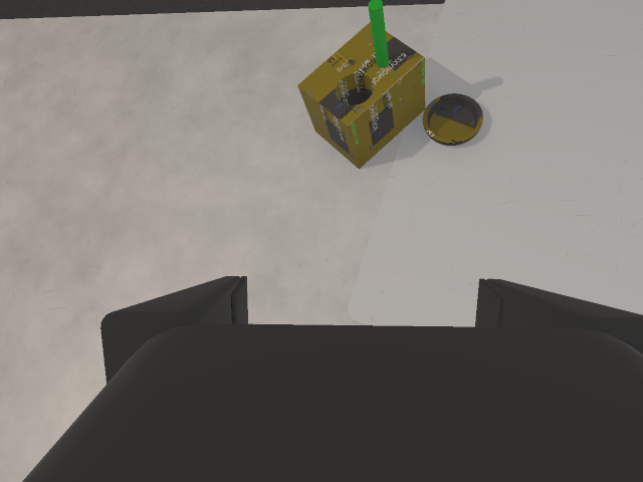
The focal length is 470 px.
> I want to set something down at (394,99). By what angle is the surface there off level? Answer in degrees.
90
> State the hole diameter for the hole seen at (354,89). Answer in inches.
1.3
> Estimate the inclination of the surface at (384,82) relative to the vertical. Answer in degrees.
90
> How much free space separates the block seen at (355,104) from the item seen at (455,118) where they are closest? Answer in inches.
0.2
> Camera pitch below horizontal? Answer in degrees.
66
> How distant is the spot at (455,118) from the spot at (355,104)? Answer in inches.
3.9
